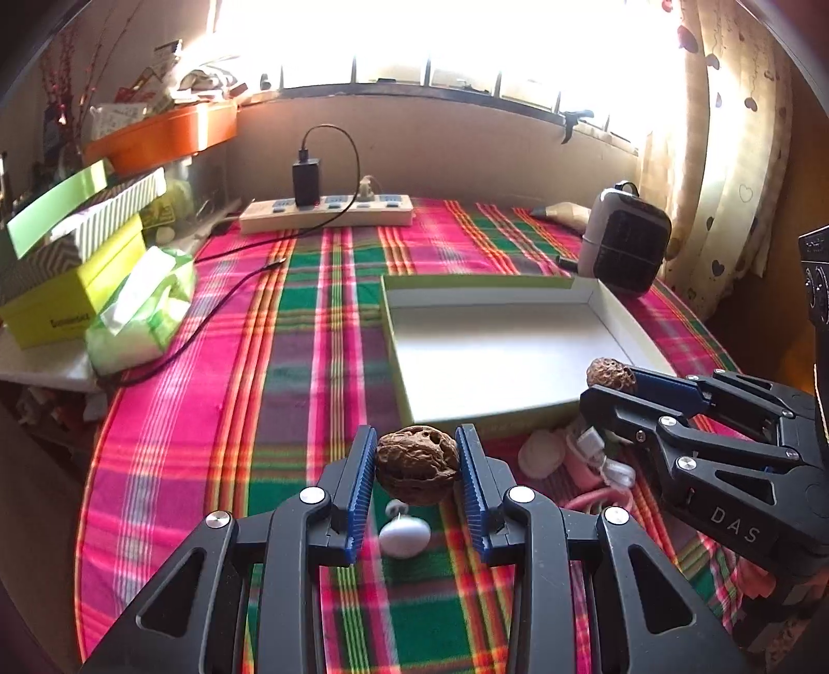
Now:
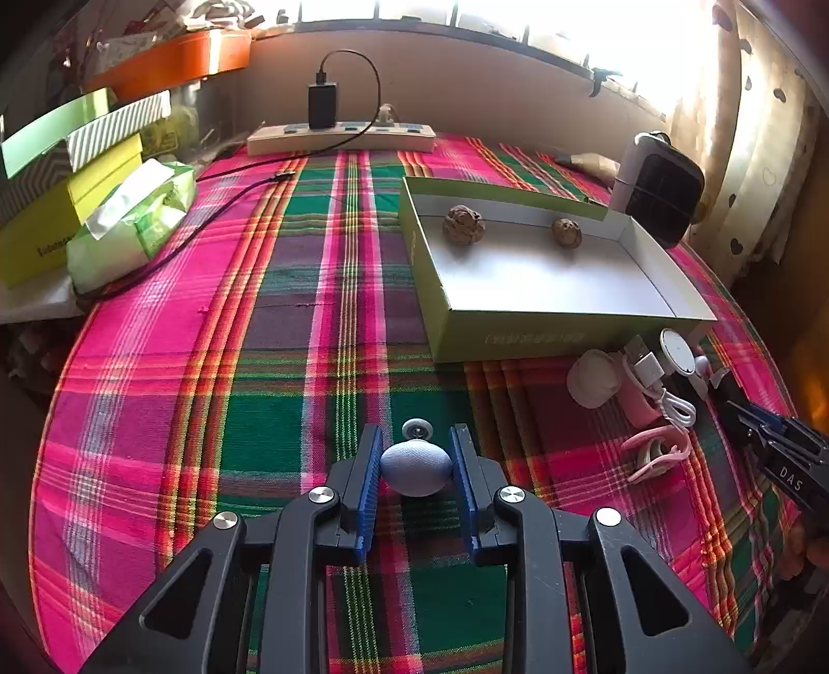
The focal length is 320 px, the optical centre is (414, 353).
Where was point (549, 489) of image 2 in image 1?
hidden
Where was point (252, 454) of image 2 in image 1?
hidden
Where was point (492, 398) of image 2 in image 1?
hidden
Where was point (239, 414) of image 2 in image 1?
[257, 496]
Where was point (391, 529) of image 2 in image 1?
[375, 577]
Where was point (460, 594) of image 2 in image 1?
[427, 623]
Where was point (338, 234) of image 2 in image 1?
[325, 331]
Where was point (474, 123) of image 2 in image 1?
[452, 183]
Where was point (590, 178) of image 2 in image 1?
[564, 229]
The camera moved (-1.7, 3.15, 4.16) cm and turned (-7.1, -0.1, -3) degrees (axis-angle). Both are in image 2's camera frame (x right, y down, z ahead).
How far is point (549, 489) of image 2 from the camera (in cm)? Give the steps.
In image 1: hidden, so can't triangulate
Depth by eye ≈ 12.2 cm
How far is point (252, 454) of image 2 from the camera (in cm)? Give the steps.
In image 1: hidden, so can't triangulate
Depth by eye ≈ 11.6 cm
